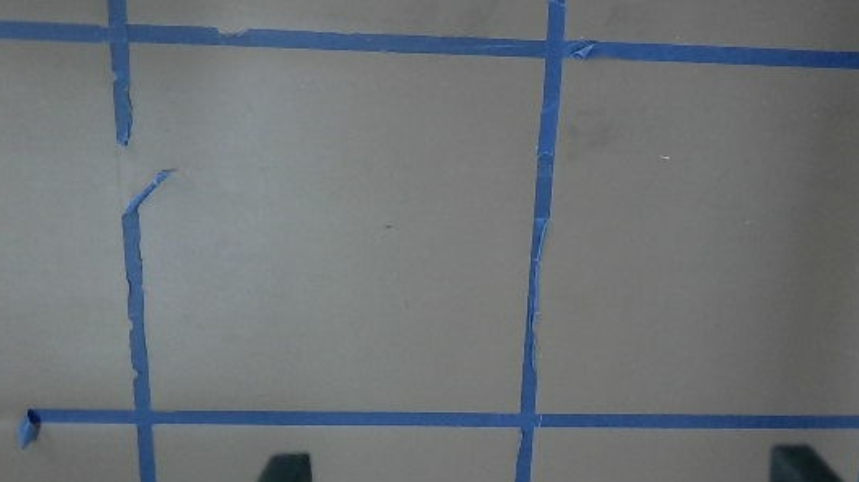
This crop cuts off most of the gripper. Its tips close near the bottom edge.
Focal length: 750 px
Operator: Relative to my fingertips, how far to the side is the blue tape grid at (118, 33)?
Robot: Left: 0.214 meters
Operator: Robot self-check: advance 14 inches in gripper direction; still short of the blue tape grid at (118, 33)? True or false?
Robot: False
